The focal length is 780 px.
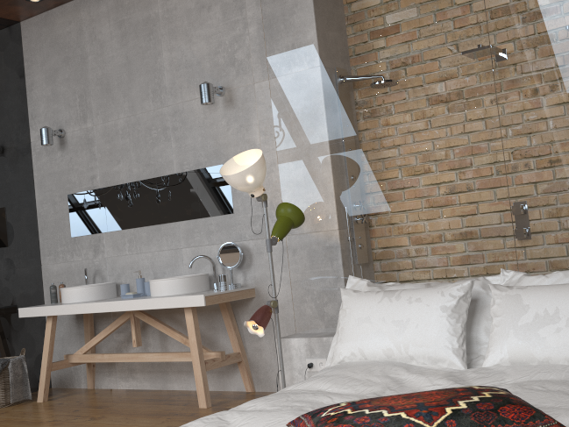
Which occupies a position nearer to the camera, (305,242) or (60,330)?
(305,242)

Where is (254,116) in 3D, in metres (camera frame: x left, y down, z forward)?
(0.22, -0.71, 5.65)

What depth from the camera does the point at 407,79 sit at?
4251 millimetres

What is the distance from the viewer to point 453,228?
4.12 meters

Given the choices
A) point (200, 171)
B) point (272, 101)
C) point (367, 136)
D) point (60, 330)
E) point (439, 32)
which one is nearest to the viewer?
point (439, 32)

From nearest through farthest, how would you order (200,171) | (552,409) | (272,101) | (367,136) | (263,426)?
(552,409)
(263,426)
(367,136)
(272,101)
(200,171)

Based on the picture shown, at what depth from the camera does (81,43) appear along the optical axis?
672 cm

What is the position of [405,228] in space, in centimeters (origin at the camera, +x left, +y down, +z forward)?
(-67, 8, 428)

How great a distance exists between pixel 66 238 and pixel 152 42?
6.32 feet

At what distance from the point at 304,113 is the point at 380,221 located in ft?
2.68

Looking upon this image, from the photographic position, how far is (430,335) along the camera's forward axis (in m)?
3.53

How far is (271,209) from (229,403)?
138cm

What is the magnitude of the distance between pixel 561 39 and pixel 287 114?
1660mm

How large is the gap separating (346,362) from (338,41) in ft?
6.14

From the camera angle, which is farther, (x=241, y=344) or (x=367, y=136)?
(x=241, y=344)

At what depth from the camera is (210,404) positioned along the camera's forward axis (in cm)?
531

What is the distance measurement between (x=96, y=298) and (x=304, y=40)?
279 cm

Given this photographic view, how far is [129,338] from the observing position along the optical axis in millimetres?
6454

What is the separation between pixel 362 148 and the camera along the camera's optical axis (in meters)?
4.42

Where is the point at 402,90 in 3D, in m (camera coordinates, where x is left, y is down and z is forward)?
(-0.65, -0.68, 4.27)

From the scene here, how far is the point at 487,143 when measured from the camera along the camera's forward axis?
4.00 metres

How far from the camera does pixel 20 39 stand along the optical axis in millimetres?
7180

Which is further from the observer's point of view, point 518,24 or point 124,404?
point 124,404
